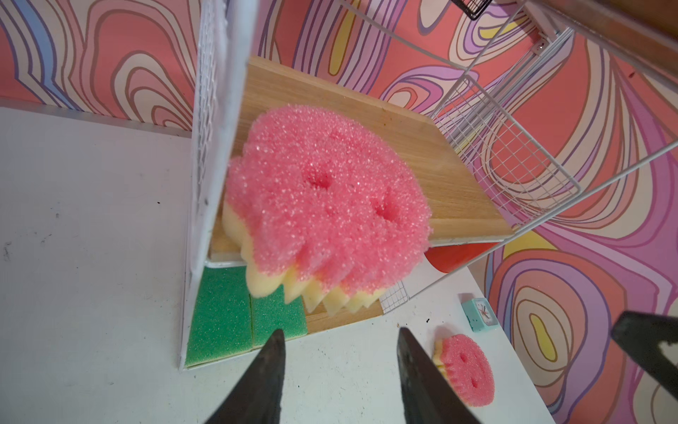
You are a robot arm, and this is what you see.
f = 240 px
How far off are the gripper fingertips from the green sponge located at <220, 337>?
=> Around 23.3cm to the green sponge located at <220, 337>.
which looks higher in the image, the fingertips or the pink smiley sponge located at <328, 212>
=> The pink smiley sponge located at <328, 212> is higher in the image.
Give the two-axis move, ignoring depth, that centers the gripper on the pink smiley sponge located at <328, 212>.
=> 0.5cm to the left and 4.3cm up, then it's aligned.
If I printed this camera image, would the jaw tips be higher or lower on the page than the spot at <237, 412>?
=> The jaw tips are higher in the camera image.
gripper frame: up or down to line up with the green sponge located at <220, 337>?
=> In the gripper's frame, pointing straight at the green sponge located at <220, 337> requires the gripper to move down.
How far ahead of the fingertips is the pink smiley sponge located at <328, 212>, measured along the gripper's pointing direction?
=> It's 2.3cm.
